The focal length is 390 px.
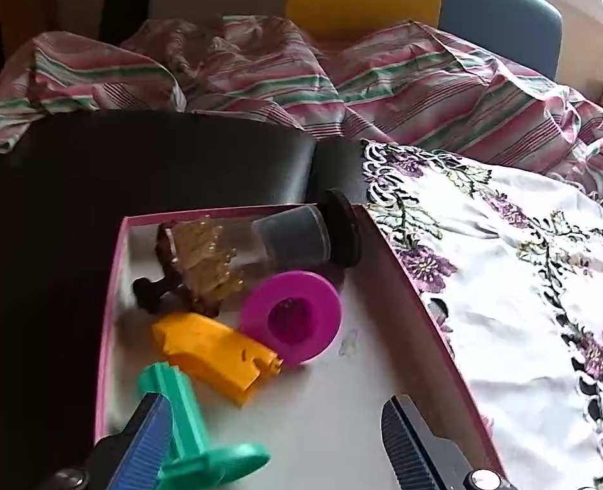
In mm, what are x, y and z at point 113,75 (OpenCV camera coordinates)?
(-315, -304, 578)

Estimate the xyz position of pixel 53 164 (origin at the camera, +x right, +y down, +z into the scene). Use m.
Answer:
(-0.289, -0.105, 0.392)

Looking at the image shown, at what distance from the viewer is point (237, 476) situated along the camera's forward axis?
16.3 centimetres

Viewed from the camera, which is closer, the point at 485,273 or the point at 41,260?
the point at 41,260

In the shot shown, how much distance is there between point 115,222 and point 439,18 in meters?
0.928

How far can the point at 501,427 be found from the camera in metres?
0.212

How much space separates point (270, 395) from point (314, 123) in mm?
511

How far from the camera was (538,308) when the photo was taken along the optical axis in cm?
31.4

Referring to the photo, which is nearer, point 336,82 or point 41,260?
point 41,260

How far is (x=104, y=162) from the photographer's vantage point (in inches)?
15.79

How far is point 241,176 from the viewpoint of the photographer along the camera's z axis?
0.407 meters

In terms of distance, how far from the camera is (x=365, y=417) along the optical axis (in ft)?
0.675

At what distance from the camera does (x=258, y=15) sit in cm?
84.9

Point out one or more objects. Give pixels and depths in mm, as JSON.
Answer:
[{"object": "pink-rimmed tray", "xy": [406, 292], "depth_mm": 256}, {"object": "teal spool", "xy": [196, 443], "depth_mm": 149}]

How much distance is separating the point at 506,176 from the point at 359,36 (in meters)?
0.586

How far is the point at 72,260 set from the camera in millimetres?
279

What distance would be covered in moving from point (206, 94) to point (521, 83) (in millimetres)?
588
